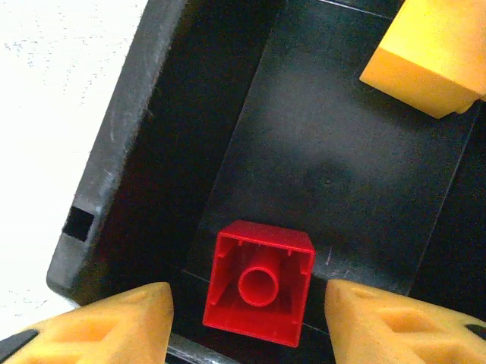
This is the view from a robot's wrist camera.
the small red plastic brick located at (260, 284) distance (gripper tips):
1.5 centimeters
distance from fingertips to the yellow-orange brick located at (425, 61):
9.6 centimeters
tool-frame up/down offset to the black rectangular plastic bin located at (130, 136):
5.3 centimeters up
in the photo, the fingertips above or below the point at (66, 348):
above
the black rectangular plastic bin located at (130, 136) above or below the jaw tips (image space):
above
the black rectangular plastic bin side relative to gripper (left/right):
left
